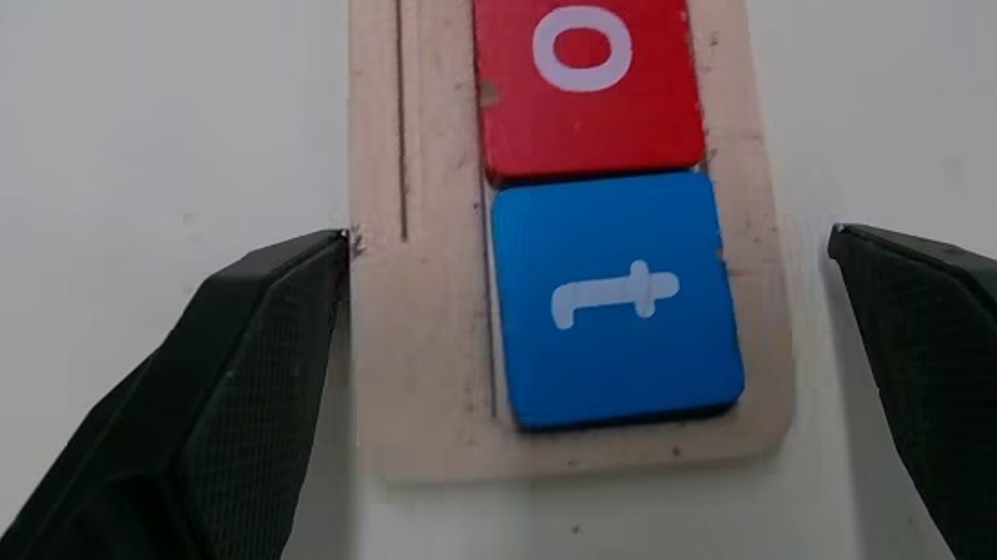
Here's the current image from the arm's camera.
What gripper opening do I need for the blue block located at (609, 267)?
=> Looks like 3.0 cm.
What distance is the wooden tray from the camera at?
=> About 9.4 cm from the camera.
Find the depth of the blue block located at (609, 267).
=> The blue block located at (609, 267) sits about 9.3 cm away.
